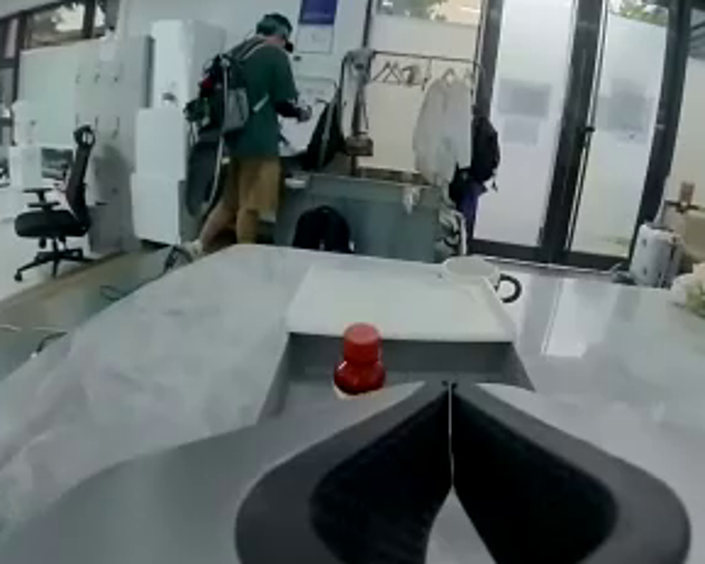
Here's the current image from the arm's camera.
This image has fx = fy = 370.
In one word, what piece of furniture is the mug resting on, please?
Table

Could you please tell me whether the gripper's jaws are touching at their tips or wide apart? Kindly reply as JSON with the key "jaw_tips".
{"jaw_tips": "touching"}

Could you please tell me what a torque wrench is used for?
Tightening bolts to a set torque

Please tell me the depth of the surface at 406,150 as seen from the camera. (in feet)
8.9

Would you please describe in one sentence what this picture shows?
A dark gripper reaches over a pale table holding a red-capped bottle and a mug, while a person wearing a backpack stands in the background near a clothes rack.

